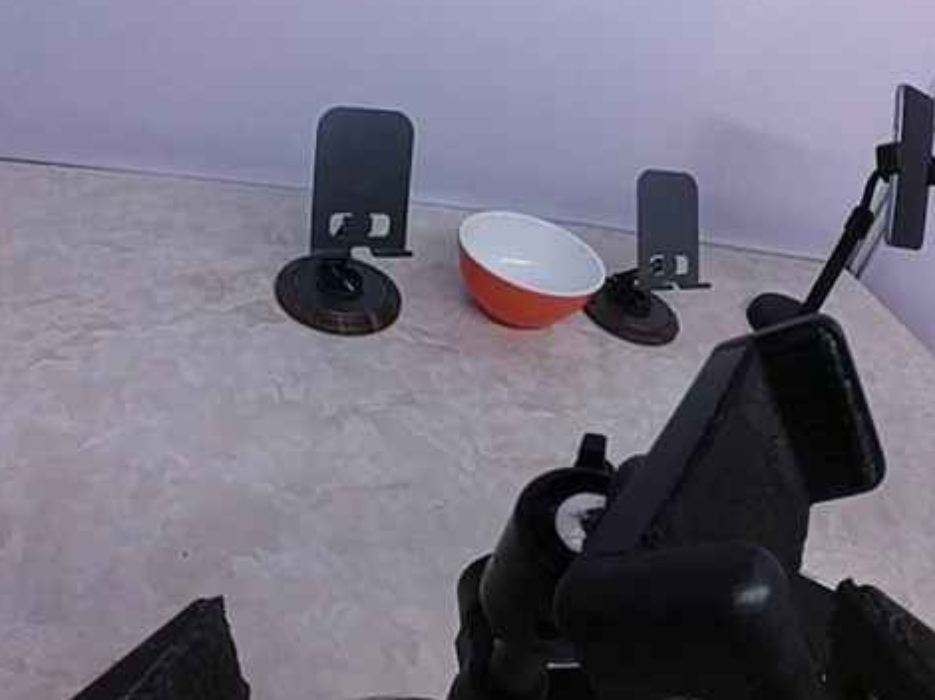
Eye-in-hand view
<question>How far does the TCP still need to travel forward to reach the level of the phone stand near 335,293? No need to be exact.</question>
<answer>Around 38 cm.</answer>
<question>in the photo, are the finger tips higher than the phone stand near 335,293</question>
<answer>No.</answer>
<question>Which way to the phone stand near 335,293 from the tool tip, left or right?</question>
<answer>Left.</answer>
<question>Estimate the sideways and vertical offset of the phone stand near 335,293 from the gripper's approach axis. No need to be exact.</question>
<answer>Left 13 cm, down 13 cm.</answer>
